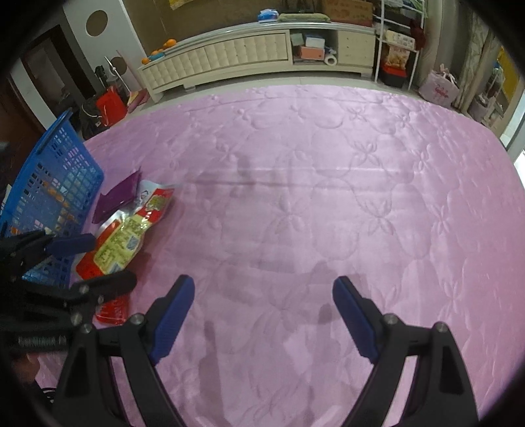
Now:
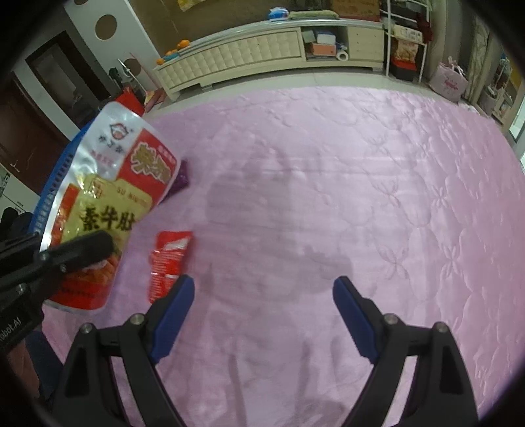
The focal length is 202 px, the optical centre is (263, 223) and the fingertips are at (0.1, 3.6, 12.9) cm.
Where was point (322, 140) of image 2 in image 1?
[297, 146]
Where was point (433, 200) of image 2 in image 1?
[434, 223]
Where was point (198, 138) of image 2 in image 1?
[158, 143]
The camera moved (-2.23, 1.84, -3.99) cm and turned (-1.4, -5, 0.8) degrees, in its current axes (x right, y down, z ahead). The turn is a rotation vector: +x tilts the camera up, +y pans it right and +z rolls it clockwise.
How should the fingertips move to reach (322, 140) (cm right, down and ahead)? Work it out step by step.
Same point in image 1: (297, 146)
Lens distortion: small
Without the rotation = (297, 146) rotated by (1.4, 5, -0.8) degrees = (315, 138)
Parallax in x = 315 - 322 = -7 px, too small to triangulate
Estimated depth ≈ 21.7 cm
Right of the camera ≈ 7.0 cm
Down from the camera ≈ -9.8 cm
From the fingertips = (right, down, depth) - fingertips = (7.0, -9.8, 21.7) - (0.1, 3.6, 12.9) = (6.9, -13.4, 8.8) cm
If I closed now, would that point be between the fingertips? no
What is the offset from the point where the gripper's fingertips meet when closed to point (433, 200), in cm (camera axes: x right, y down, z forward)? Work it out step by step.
Same point in image 1: (434, 223)
Lens distortion: too large to triangulate
Estimated depth ≈ 15.3 cm
Right of the camera ≈ 17.9 cm
Down from the camera ≈ -2.4 cm
From the fingertips = (right, down, depth) - fingertips = (17.9, -2.4, 15.3) - (0.1, 3.6, 12.9) = (17.8, -6.0, 2.4) cm
If I closed now, would that point be between the fingertips? no
